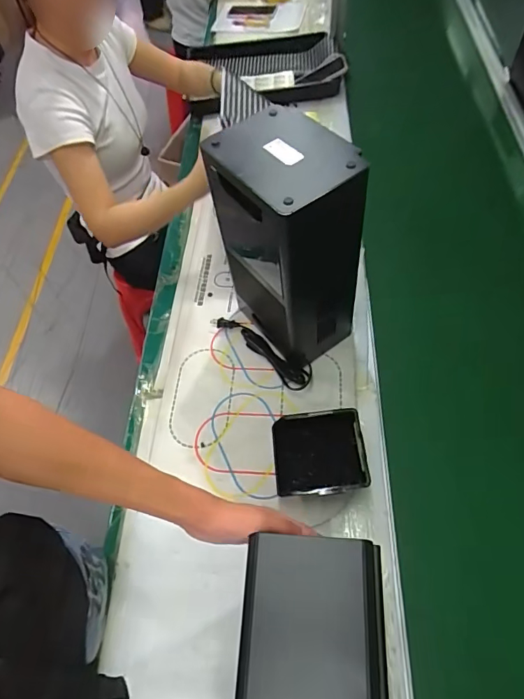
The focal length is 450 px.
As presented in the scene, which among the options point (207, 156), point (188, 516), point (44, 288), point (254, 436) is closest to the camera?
point (188, 516)

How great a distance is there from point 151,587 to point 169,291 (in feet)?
1.820

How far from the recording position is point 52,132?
2.826 ft

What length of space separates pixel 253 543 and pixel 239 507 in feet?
0.133

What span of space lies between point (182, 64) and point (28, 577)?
118.1cm

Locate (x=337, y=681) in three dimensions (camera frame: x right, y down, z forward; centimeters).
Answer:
(7.1, 31.1, 42.1)

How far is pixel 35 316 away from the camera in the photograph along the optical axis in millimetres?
2047

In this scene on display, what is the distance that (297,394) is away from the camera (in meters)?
0.774

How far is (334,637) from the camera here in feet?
1.450

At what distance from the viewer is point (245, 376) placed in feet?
2.675

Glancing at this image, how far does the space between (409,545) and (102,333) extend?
1.505 metres

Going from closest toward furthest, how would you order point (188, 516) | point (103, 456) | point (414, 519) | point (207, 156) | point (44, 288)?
point (103, 456) < point (188, 516) < point (207, 156) < point (414, 519) < point (44, 288)

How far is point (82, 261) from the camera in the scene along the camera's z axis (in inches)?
76.37

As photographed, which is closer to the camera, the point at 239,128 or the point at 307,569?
the point at 307,569

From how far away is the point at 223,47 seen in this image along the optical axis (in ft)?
5.046

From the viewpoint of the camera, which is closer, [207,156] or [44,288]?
[207,156]

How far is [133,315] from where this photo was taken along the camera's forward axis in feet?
4.685

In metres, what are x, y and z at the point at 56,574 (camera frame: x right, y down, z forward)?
(-0.204, 0.224, 0.446)

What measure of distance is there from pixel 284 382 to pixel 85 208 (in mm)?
531

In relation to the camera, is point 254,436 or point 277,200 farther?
point 254,436

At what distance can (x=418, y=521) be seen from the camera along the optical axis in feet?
3.750

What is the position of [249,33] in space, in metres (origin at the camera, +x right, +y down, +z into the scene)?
(-0.040, -1.022, 1.451)

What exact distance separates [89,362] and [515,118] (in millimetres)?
1845
